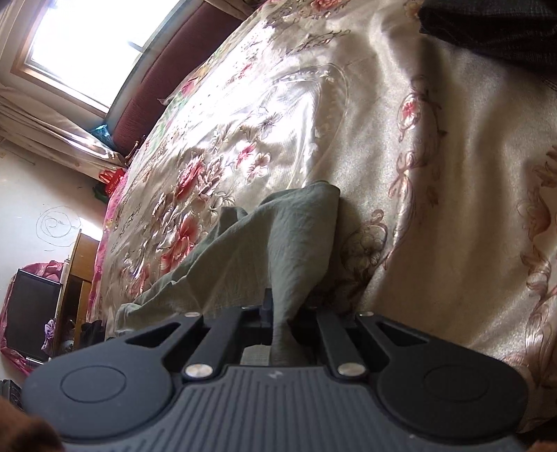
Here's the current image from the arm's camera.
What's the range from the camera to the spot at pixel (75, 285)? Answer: 50.8 inches.
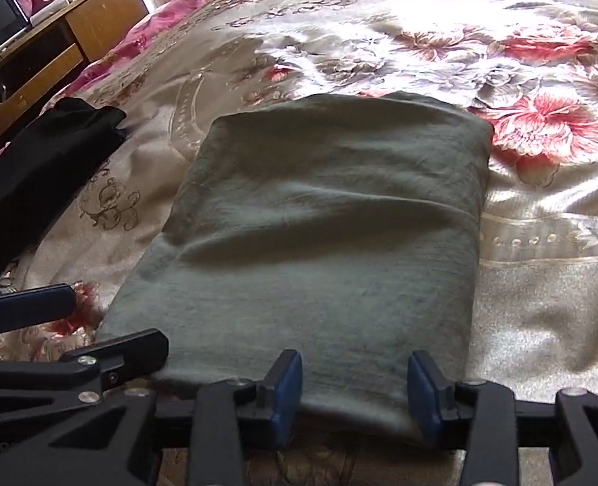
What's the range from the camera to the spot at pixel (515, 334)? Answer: 7.4 inches.
